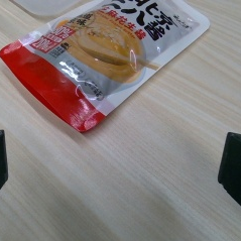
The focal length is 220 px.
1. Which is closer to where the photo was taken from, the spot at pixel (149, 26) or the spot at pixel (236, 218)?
spot at pixel (236, 218)
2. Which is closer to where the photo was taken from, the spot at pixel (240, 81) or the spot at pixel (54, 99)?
spot at pixel (54, 99)
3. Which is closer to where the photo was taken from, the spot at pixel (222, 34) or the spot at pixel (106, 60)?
spot at pixel (106, 60)
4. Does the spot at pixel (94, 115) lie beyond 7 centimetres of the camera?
yes
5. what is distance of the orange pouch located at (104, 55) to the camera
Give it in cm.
15
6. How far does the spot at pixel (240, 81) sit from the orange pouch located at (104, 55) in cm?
11
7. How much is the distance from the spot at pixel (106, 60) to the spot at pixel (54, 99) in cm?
5
